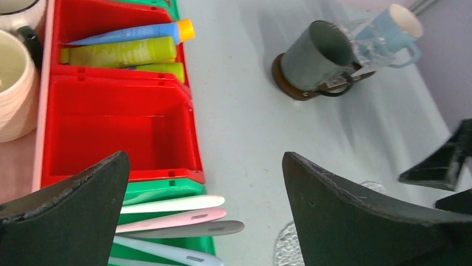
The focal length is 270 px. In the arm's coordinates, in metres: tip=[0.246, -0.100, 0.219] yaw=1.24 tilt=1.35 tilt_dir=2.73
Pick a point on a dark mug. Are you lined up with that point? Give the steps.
Dark mug: at (317, 60)
Where the gripper would land if lowered straight down: (152, 210)
Error right in the picture ≈ 0.224 m
Error up in the picture ≈ 0.223 m
Picture right, in the arm's axes = (cos(yaw), sin(yaw)) = (cos(1.24), sin(1.24)) = (0.325, 0.946)
Picture up, in the arm's axes = (-sin(yaw), cos(yaw)) = (-0.946, 0.325)
Move = error right × picture right + error up × picture up = 0.224 × (0.325, 0.946) + 0.223 × (-0.946, 0.325) = (-0.138, 0.284) m
Goal = tip + move = (0.246, -0.100) + (-0.138, 0.284) = (0.108, 0.184) m
Distance to move = √((-0.138)² + 0.284²) = 0.316 m
Lined up (within 0.02 m)? 0.316 ≥ 0.02, so no
